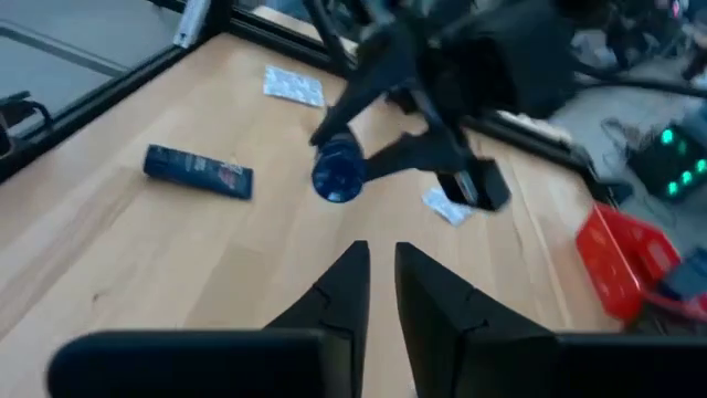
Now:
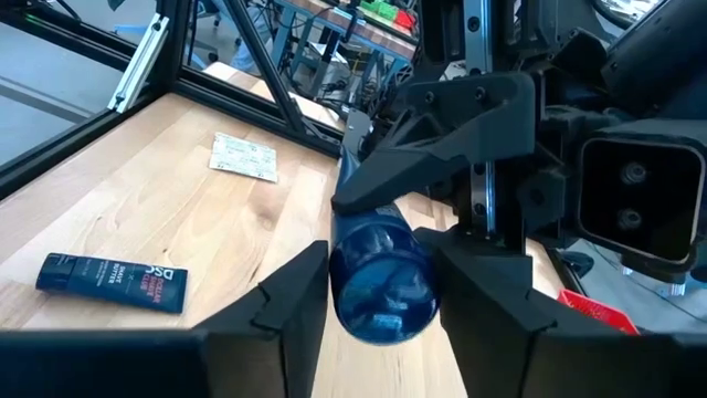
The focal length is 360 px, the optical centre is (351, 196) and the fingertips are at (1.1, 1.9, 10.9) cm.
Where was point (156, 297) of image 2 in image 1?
[231, 185]
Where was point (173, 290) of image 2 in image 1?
[244, 182]
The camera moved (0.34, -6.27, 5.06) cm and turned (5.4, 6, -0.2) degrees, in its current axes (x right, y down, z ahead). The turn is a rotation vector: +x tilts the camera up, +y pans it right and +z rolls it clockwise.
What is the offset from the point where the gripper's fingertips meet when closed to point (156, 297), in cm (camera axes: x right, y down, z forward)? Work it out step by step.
Match in image 1: (231, 185)
Lens distortion: small
Without the rotation = (231, 185) rotated by (-5.4, -6, 0.2) degrees = (187, 219)
Shift in y = 219 − 297 = -78 px
Pixels from centre = 219 − 196 = 23 px
Depth = (focal length × move down − pixels from centre × move ahead) ÷ shift = (360 × (-6.27) − 23 × 5.06) ÷ (-78) = (-2257.2 − 116.38) ÷ (-78) = -2373.58 ÷ (-78) = 30.4 cm
Right of the camera ≈ -16.6 cm
Down from the camera ≈ 8.6 cm
Offset = (right, down, depth) − fingertips = (-16.6, 8.6, 30.4) − (1.1, 1.9, 10.9) = (-17.7, 6.7, 19.5) cm
Would closing now pinch that exact spot? no
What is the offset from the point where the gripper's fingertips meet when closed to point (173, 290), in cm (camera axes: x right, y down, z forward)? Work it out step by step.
Match in image 1: (244, 182)
Lens distortion: small
Without the rotation = (244, 182) rotated by (-5.4, -6, 0.2) degrees = (201, 216)
Shift in y = 216 − 290 = -74 px
Pixels from centre = 216 − 196 = 20 px
Depth = (focal length × move down − pixels from centre × move ahead) ÷ shift = (360 × (-6.27) − 20 × 5.06) ÷ (-74) = (-2257.2 − 101.2) ÷ (-74) = -2358.4 ÷ (-74) = 31.9 cm
Right of the camera = (x − centre x) × depth ÷ focal length = (173 − 351) × 31.9 ÷ 360 = -15.8 cm
Down from the camera = (y − centre y) × depth ÷ focal length = (290 − 196) × 31.9 ÷ 360 = 8.3 cm
Offset = (right, down, depth) − fingertips = (-15.8, 8.3, 31.9) − (1.1, 1.9, 10.9) = (-16.9, 6.4, 21.0) cm
Would closing now pinch that exact spot? no
